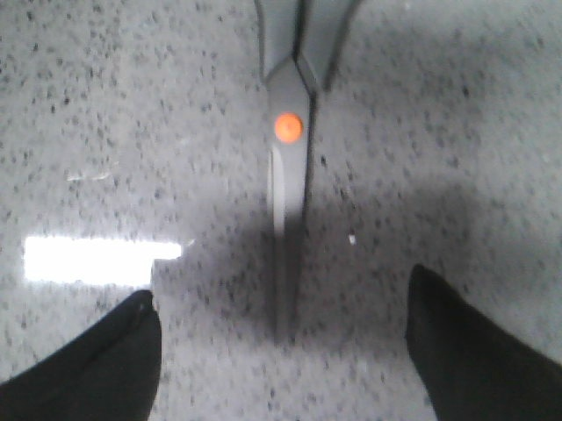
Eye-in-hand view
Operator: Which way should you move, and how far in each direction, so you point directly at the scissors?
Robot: Just 0.005 m right and 0.073 m up.
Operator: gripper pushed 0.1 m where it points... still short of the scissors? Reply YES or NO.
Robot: NO.
